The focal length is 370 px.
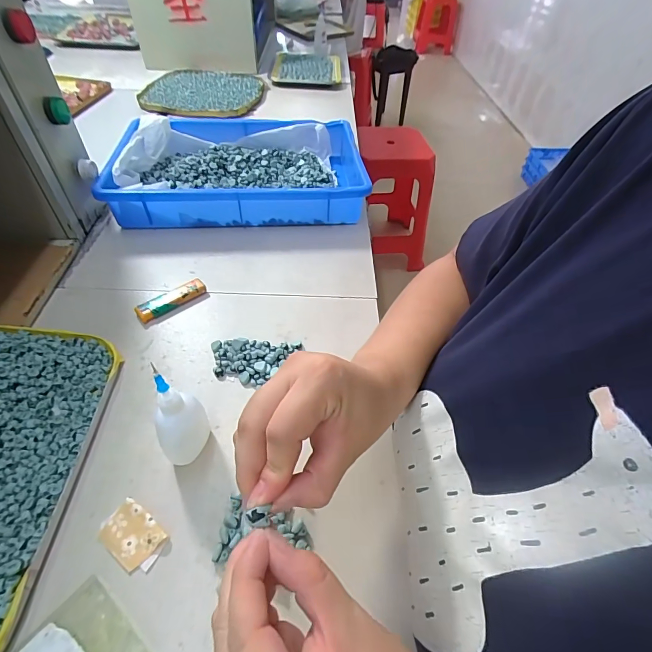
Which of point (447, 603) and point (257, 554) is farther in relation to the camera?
point (447, 603)

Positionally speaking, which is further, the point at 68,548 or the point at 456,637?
the point at 68,548

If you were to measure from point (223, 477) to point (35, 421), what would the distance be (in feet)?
0.550

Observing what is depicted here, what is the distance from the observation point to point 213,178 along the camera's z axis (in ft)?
1.891

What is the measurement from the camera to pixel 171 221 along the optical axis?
52.0 cm

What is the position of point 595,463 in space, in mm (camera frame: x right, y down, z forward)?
(119, 61, 163)

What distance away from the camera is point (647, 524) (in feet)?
0.474

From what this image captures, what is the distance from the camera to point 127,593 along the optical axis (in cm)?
25.0

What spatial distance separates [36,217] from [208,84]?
2.138ft

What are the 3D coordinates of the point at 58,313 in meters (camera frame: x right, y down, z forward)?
(-0.285, -0.013, 0.396)

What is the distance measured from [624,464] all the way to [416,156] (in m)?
1.454

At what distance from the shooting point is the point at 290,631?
0.614 ft

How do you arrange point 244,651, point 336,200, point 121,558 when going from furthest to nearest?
point 336,200 > point 121,558 > point 244,651

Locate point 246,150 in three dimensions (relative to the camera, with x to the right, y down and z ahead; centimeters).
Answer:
(-13.7, -30.3, 64.0)

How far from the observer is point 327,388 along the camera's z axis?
19.3 cm

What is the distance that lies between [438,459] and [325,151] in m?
0.601

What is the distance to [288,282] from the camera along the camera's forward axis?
0.462 metres

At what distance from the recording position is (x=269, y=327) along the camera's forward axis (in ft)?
1.349

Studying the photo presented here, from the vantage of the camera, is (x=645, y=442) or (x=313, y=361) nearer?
(x=645, y=442)

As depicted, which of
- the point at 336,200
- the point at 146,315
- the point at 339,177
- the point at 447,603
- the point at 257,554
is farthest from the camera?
the point at 339,177

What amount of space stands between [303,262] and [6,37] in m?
0.372

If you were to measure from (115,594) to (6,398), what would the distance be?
0.627 feet

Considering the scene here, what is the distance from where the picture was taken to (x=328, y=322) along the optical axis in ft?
1.385
